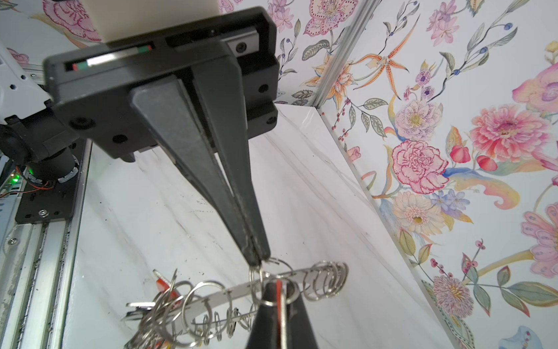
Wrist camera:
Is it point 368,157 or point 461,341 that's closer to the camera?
point 461,341

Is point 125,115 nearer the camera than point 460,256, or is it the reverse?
point 125,115

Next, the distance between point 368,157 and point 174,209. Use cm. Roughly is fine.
61 cm

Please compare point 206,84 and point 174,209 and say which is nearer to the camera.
point 206,84

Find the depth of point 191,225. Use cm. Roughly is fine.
46 cm

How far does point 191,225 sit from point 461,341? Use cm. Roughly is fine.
69 cm

